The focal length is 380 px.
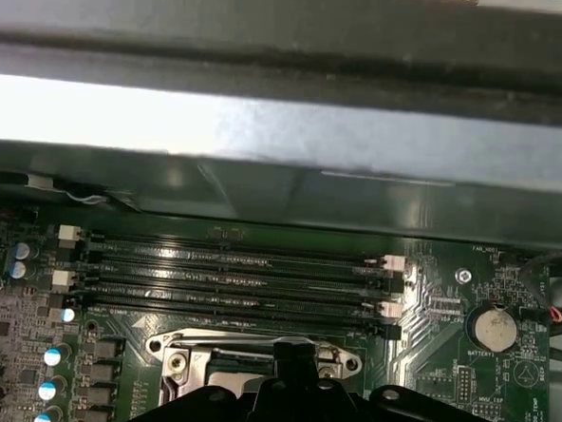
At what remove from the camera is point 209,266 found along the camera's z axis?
0.594 ft

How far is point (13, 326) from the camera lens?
6.90 inches

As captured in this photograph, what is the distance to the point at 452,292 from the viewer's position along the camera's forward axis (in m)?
0.18

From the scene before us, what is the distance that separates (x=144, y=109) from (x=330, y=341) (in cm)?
16.3

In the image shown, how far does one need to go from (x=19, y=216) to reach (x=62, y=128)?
18.1 centimetres

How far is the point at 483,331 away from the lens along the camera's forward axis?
0.18 metres

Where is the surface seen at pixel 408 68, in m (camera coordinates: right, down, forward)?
(0.013, -0.014, 0.038)

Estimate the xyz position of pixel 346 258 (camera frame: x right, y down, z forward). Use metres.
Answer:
(0.031, 0.023, 0.183)

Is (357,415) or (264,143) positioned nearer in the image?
(264,143)

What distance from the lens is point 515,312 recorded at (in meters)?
0.18

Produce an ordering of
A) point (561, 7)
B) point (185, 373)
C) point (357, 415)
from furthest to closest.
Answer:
point (561, 7), point (185, 373), point (357, 415)

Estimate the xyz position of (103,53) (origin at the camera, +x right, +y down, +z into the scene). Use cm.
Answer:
(-1.8, -1.6, 3.8)

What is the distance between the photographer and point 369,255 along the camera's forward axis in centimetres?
18.3

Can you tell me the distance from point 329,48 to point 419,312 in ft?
0.56

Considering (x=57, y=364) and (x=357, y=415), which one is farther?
(x=57, y=364)

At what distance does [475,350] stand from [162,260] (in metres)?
0.16

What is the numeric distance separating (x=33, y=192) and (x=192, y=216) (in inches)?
2.78

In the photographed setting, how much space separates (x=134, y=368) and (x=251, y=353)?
5.6 cm

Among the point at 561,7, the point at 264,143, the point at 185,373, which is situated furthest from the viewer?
the point at 561,7

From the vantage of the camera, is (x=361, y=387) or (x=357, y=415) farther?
(x=361, y=387)

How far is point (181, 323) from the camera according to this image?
7.01 inches

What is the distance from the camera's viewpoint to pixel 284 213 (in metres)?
0.16

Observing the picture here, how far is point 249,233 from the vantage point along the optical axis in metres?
0.18
